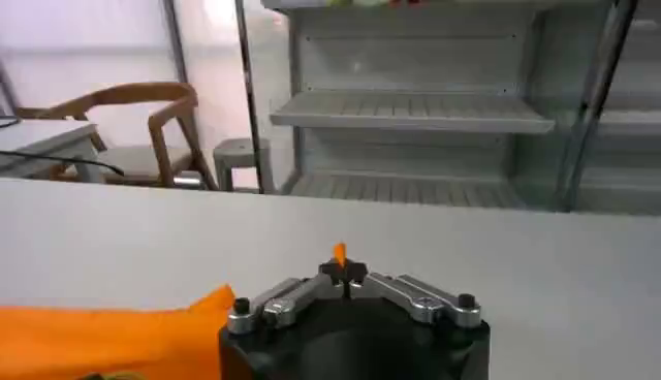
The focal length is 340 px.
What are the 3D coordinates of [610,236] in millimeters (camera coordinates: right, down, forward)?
(314, 46, 385)

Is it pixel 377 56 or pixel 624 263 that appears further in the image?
pixel 377 56

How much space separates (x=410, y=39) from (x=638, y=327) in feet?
4.106

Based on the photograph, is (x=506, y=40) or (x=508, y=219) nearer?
(x=508, y=219)

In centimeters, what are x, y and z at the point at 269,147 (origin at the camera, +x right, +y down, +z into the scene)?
(-23.1, -17.4, 121.0)

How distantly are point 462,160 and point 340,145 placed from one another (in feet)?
1.744

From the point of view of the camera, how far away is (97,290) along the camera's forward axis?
0.330m

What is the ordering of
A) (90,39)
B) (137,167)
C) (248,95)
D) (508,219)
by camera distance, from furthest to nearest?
1. (90,39)
2. (137,167)
3. (248,95)
4. (508,219)

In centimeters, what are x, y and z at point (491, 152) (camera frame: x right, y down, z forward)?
(65.2, -18.4, 142.0)

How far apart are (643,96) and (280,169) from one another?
116.4 cm

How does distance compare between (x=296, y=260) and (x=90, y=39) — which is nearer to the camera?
(x=296, y=260)

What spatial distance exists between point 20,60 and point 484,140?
2594mm

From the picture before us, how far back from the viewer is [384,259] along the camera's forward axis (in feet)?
1.180

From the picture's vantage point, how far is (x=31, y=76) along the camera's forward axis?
6.643 feet

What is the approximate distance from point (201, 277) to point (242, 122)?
163.6cm

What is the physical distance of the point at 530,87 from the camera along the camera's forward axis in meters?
1.277

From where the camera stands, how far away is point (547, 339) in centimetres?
26.5

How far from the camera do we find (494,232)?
398 mm

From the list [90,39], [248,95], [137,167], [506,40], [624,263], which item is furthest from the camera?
[90,39]

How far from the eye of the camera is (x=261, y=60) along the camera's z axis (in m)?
1.090

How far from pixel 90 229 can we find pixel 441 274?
1.404 feet

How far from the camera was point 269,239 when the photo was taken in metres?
0.400

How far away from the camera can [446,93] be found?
136.2 cm
